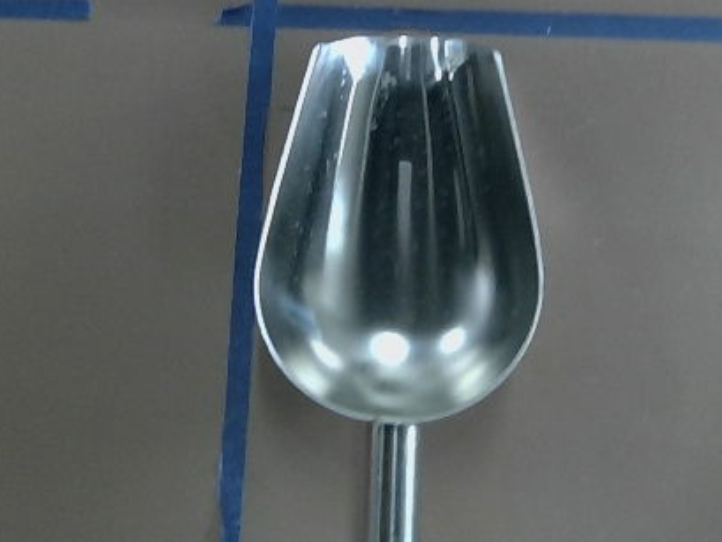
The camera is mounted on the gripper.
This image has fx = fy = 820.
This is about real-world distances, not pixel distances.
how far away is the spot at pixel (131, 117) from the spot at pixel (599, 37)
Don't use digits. One hundred eighty-nine millimetres.
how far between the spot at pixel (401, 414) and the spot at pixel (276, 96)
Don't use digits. One hundred thirty-four millimetres.
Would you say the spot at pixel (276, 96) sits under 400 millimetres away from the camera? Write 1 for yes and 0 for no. 1
